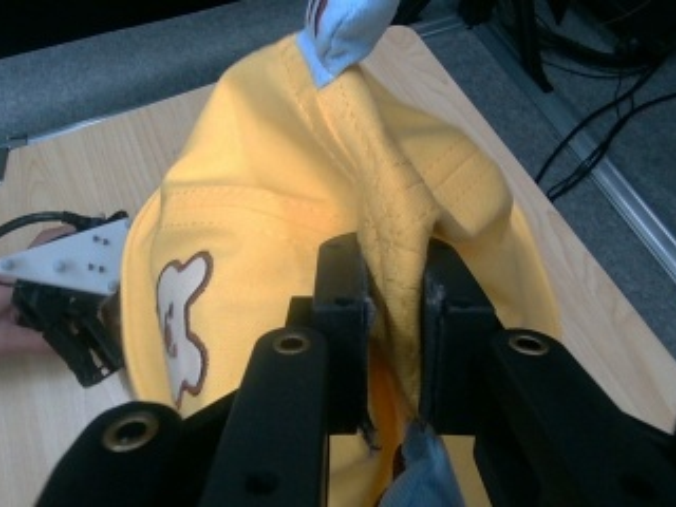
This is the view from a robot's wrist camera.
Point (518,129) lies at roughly 4.3 ft from the camera.
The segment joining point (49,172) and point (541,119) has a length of 4.1 ft.
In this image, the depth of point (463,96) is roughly 1.8 ft.
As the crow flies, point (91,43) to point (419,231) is 5.2 ft.
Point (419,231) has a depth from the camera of 0.3 ft.
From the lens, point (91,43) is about 4.4 ft away.
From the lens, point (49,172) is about 1.6 ft away.
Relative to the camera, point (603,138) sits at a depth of 4.2 ft.
